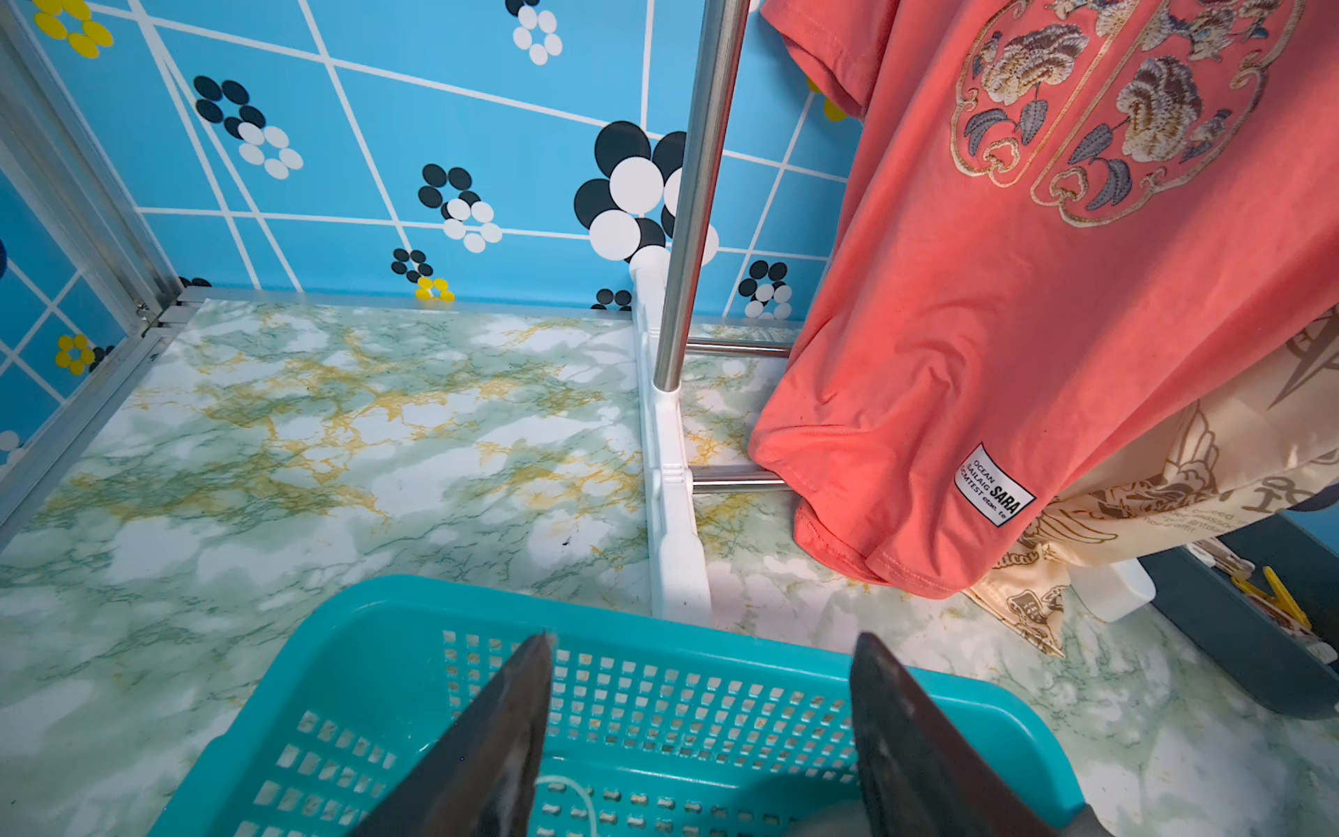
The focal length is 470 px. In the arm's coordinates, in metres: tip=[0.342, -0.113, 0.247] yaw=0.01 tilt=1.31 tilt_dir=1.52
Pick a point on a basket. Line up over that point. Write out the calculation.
Basket: pixel (405, 623)
Spot straight below the gripper: (596, 833)
Error right in the image ~ -0.102 m
Error up in the image ~ 0.055 m
Image right, in the arm's axes = (cos(yaw), sin(yaw)) = (cos(0.01), sin(0.01)) = (1.000, 0.010)
Image up, in the arm's axes = (-sin(yaw), cos(yaw)) = (-0.010, 1.000)
Move = error right * image right + error up * image up = -0.102 * (1.000, 0.010) + 0.055 * (-0.010, 1.000) = (-0.103, 0.054) m
New position = tip + move = (0.342, -0.113) + (-0.103, 0.054) = (0.239, -0.059) m
Distance to move = sqrt((-0.103)**2 + 0.054**2) = 0.116 m
Lined up to begin with (within 0.02 m)? 0.116 >= 0.02, so no
